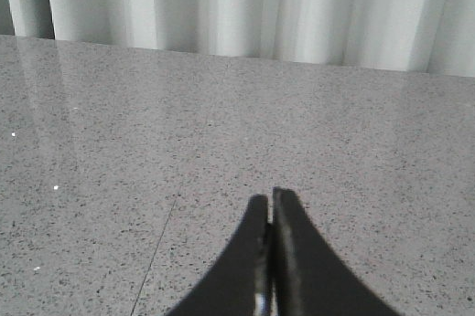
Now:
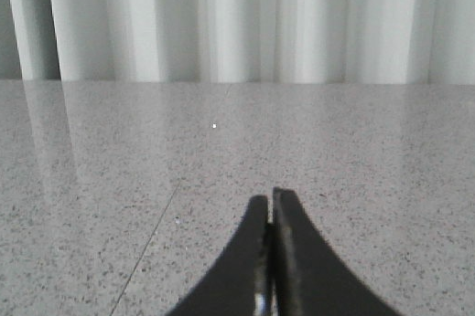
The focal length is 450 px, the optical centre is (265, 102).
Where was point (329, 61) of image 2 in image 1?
[331, 43]
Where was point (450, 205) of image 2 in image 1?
[434, 248]
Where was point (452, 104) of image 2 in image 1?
[449, 106]
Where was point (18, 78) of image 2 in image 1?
[10, 33]
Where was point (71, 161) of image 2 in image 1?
[70, 161]
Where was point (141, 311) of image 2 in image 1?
out of view
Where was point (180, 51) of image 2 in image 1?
[180, 19]
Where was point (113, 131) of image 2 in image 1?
[111, 120]
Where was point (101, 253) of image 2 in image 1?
[102, 290]
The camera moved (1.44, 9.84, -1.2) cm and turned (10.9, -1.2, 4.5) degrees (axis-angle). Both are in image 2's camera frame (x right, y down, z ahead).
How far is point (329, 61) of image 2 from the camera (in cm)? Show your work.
Same point in image 1: (331, 43)
Lens distortion: small
Without the rotation = (331, 43) rotated by (-10.9, 1.2, -4.5) degrees = (339, 123)
Disparity in y = 123 - 61 = 62 px
Pixels from centre = 123 - 102 = 21 px
Depth = (focal length * move down - pixels from centre * move ahead) / disparity = (450 * 9.84 - 21 * (-1.2)) / 62 = (4428 - (-25.2)) / 62 = 4453.2 / 62 = 71.8 cm
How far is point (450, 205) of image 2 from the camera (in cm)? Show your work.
Same point in image 1: (434, 248)
Lens distortion: small
Without the rotation = (434, 248) rotated by (-10.9, 1.2, -4.5) degrees = (475, 336)
Disparity in y = 336 - 205 = 131 px
Pixels from centre = 336 - 102 = 234 px
Depth = (focal length * move down - pixels from centre * move ahead) / disparity = (450 * 9.84 - 234 * (-1.2)) / 131 = (4428 - (-280.8)) / 131 = 4708.8 / 131 = 35.9 cm
